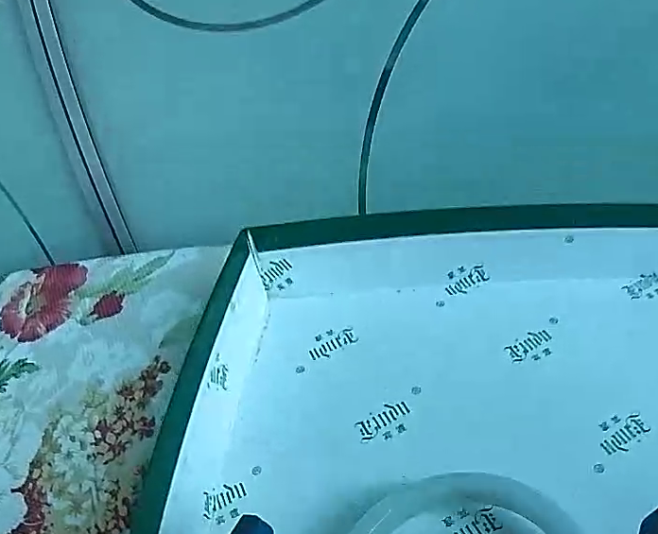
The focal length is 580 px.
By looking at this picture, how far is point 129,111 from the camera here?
0.299 m

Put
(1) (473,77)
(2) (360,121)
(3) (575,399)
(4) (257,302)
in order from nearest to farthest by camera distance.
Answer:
(3) (575,399) → (4) (257,302) → (1) (473,77) → (2) (360,121)

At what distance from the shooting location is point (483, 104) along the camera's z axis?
0.267 meters

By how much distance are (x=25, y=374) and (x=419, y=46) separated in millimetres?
237

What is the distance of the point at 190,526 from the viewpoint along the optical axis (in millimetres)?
153

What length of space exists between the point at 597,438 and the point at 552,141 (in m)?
0.163

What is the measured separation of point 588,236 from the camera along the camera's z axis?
8.07 inches

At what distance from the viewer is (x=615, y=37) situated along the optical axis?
231 millimetres

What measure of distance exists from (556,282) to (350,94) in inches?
5.34

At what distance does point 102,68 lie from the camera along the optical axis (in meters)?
0.285

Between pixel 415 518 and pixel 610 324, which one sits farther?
pixel 610 324

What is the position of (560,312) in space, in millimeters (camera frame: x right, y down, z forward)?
(86, 16, 204)

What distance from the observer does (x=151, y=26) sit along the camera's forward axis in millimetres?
268

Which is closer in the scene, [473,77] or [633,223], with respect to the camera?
[633,223]

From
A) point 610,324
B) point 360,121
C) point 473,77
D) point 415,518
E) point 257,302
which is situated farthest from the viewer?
point 360,121

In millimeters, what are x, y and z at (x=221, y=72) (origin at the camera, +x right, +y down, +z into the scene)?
(-57, -99, 280)

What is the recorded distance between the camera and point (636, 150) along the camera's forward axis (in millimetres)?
261

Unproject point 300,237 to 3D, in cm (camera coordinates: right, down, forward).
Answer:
(-1.1, -1.2, 22.6)

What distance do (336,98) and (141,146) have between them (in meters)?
0.114

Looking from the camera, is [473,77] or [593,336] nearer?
[593,336]

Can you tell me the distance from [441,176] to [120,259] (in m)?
0.177

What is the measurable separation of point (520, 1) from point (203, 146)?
175 millimetres

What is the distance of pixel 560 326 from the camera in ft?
0.654
